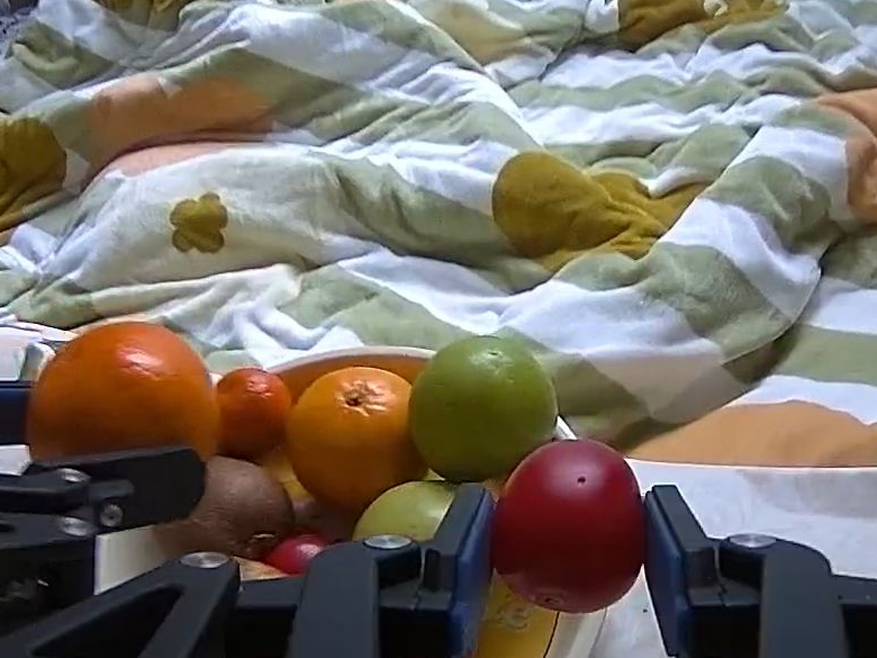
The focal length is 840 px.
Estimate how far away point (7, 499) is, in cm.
13.0
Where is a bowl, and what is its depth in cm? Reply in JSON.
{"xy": [529, 657], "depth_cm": 26.8}
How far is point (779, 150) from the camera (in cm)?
70.8
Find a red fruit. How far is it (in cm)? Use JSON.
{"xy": [566, 546], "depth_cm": 12.5}
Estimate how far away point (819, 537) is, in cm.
31.0
